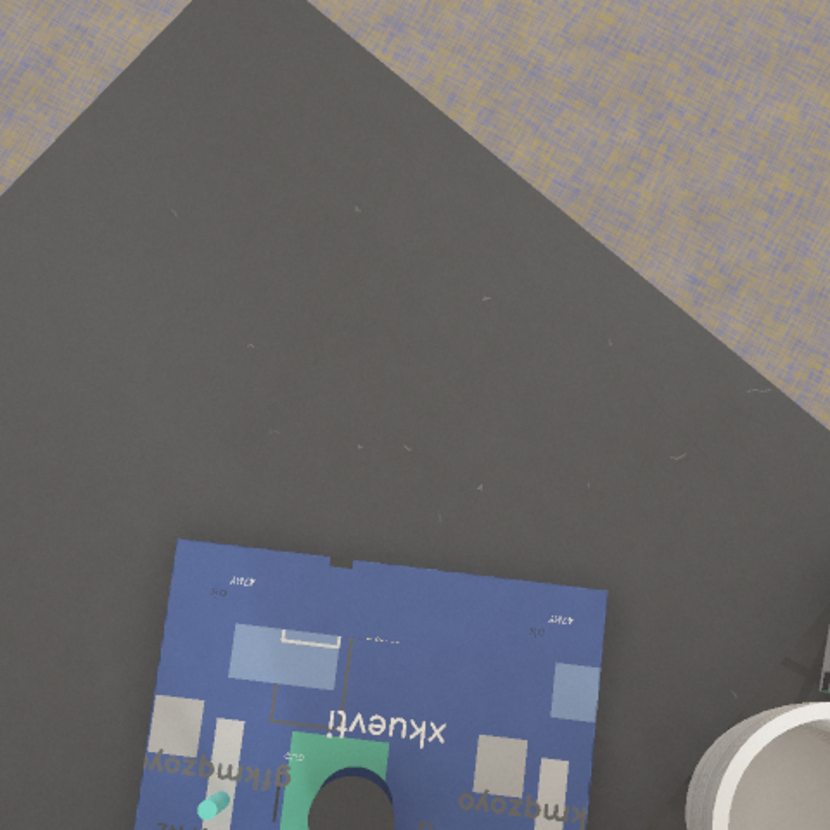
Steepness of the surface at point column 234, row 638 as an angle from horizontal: 0°
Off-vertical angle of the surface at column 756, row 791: 90°
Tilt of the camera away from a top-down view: 11°
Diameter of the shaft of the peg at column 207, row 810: 6 mm
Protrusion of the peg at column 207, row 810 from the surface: 39 mm
